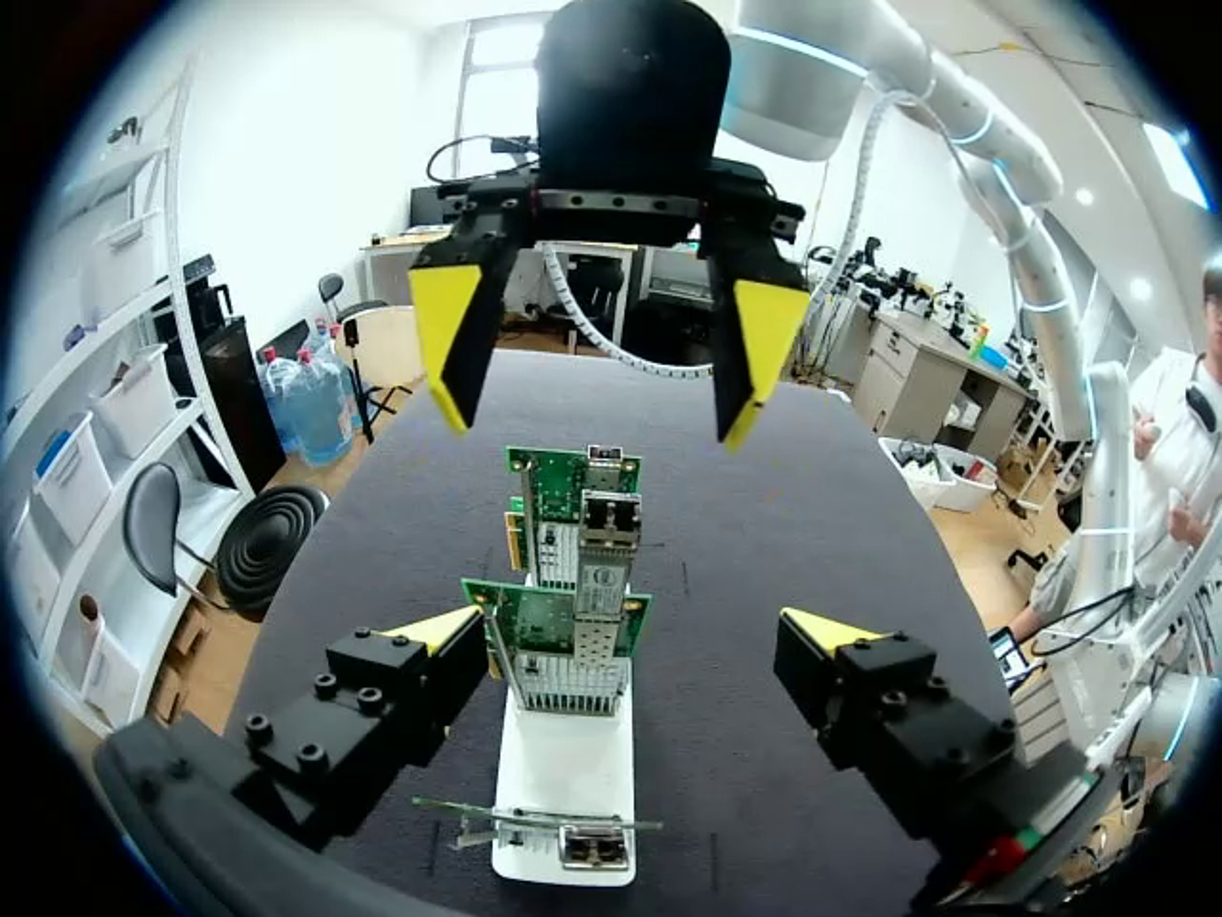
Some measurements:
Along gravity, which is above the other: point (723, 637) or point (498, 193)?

point (498, 193)

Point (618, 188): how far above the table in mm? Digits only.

267

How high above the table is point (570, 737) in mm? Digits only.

16

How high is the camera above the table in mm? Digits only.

264

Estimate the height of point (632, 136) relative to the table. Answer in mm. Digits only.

289

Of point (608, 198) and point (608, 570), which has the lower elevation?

point (608, 570)

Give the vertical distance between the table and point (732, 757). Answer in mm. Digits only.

0

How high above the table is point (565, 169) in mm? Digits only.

273

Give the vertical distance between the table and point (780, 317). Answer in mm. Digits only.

238

